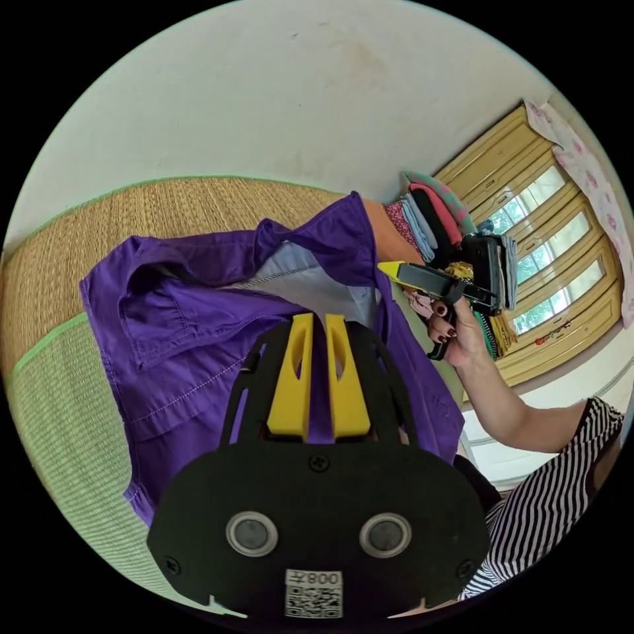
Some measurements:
Now determine: the surface at 273,419 or the surface at 459,224, which is farther from the camera?
The surface at 459,224 is the more distant one.
camera to the surface at 289,434 distance pls
I need it in inches.
It's 2.4 inches away.
What's the depth of the surface at 409,191 in this frame in inches?
32.0 inches or so.
Depth of the surface at 374,422 from the viewer in inches?
2.5 inches.
Let me know the depth of the surface at 299,475. I need it in inches.
It's 1.7 inches away.
